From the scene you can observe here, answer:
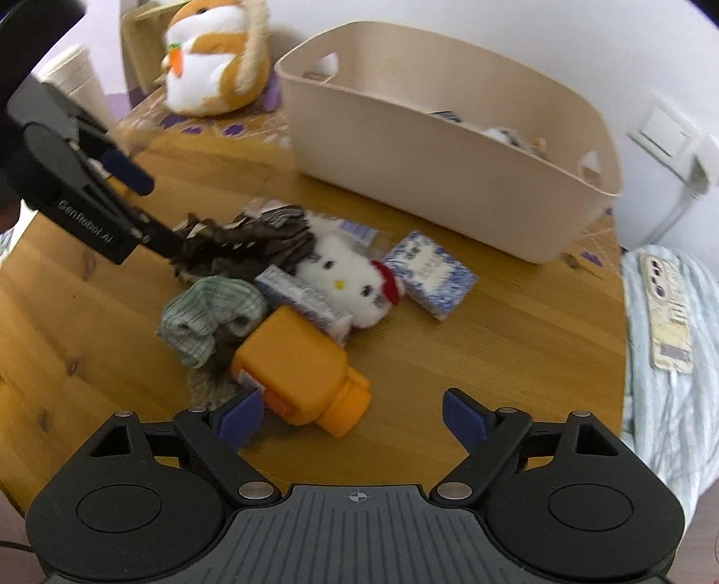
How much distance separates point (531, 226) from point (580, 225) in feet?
0.145

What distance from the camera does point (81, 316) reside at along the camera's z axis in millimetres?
248

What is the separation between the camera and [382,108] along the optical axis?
20.9cm

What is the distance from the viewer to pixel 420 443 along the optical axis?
0.734 feet

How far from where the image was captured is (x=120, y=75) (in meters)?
0.363

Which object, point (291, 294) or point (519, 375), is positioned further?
point (519, 375)

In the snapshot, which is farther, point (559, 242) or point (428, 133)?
point (559, 242)

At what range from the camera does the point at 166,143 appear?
355 mm

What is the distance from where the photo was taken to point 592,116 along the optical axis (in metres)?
0.246

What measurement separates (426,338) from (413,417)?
0.062 metres

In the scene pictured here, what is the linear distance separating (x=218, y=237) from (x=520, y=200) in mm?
227

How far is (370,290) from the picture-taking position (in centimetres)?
22.9

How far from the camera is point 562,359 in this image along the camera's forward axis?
253mm

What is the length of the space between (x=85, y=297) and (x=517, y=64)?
0.516m

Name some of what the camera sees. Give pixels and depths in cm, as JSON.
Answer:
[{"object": "orange bottle", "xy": [301, 369], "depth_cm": 19.7}]

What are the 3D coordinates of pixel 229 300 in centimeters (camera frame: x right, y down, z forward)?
(-7.8, -0.8, 20.2)

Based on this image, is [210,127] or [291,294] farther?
[210,127]

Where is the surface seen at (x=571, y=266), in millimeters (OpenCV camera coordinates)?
(226, -50, 295)
